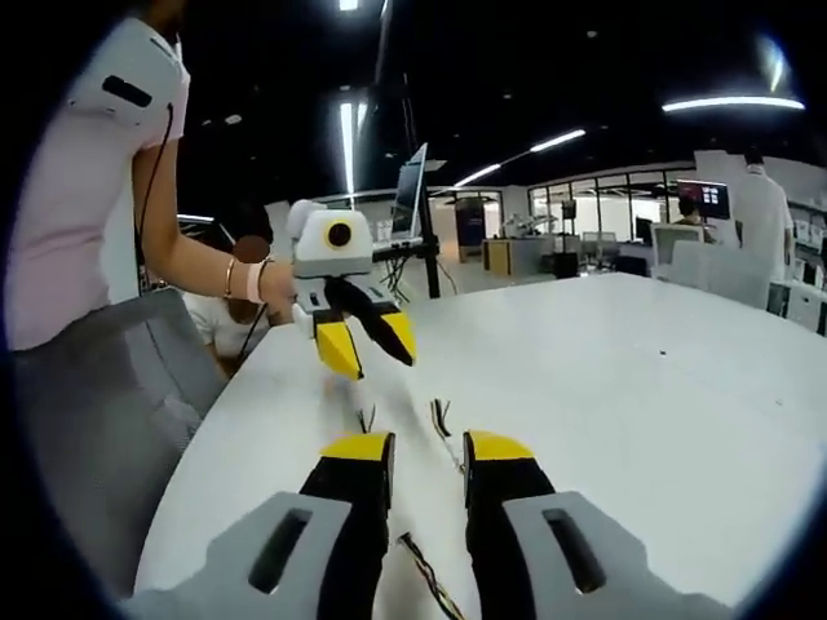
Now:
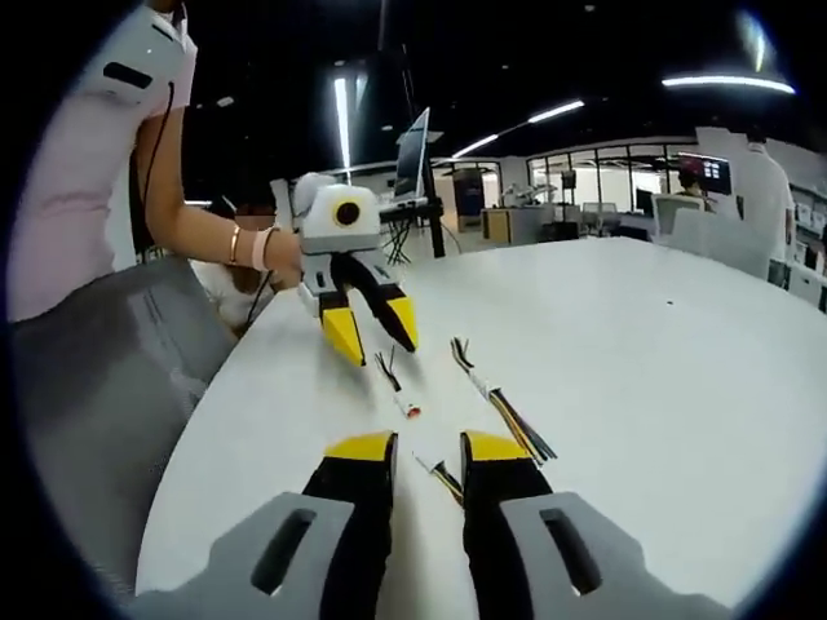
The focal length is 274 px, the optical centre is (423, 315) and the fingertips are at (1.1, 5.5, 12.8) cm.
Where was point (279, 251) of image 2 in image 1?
[274, 282]
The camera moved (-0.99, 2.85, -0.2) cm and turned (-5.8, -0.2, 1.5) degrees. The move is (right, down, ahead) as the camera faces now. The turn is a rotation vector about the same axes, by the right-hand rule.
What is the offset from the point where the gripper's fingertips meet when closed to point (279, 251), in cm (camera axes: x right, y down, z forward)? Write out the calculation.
Same point in image 1: (274, 282)
Lens distortion: too large to triangulate
Depth ≈ 27.3 cm
Right of the camera ≈ -16.2 cm
Down from the camera ≈ -7.3 cm
Offset = (right, down, depth) - fingertips = (-16.2, -7.3, 27.3) - (1.1, 5.5, 12.8) = (-17.3, -12.8, 14.5) cm
Is that point where the fingertips would close? no
